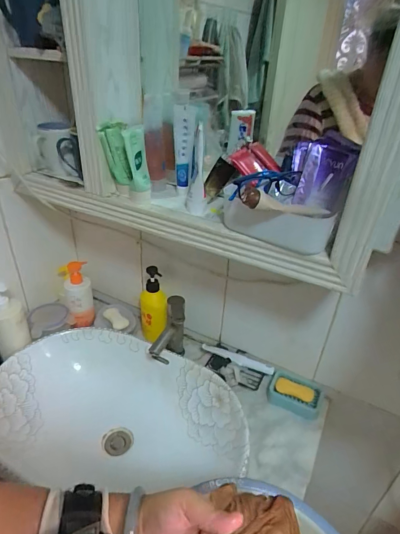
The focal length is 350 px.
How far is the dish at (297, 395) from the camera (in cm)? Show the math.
Edge pixels: (268, 385), (319, 406)
Real span ~ 13.2 cm
Span in the image = sqrt((319 - 268)**2 + (406 - 385)**2) = 55 px
Depth = focal length * real span / span in the image = 350 * 13.2 / 55 = 84.0 cm
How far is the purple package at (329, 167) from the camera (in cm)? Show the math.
Edge pixels: (331, 130), (331, 212)
Real span ~ 13.6 cm
Span in the image = 212 - 130 = 82 px
Depth = focal length * real span / span in the image = 350 * 13.6 / 82 = 58.0 cm
